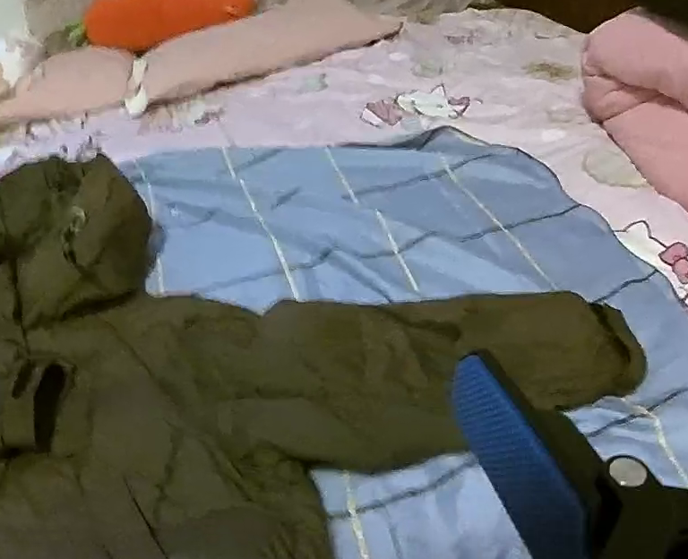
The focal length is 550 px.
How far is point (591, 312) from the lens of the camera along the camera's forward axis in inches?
21.02

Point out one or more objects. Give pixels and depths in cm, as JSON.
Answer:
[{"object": "pink patterned sheet", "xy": [414, 74], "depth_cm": 115.2}, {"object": "orange cushion", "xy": [172, 12], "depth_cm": 134.3}]

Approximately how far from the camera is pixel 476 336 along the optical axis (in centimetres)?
52.9

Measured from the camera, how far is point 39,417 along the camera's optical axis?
45.8 cm

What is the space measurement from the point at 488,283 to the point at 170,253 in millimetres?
408

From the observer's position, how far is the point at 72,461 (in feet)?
1.435

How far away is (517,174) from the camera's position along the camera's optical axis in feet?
2.603

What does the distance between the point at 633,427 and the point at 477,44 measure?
111.2cm

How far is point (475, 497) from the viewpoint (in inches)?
16.60

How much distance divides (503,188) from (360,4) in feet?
3.544

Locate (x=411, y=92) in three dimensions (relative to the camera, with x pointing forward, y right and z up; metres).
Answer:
(1.078, 0.147, 0.372)

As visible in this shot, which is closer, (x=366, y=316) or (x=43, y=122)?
(x=366, y=316)

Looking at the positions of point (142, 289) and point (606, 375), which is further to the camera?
point (142, 289)

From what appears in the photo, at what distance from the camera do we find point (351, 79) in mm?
1167

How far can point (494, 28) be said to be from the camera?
141.5 centimetres

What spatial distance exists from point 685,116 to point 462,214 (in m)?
0.395

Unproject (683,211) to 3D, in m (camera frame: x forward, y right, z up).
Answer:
(0.677, 0.491, 0.073)

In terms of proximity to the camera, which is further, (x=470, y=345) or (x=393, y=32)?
(x=393, y=32)
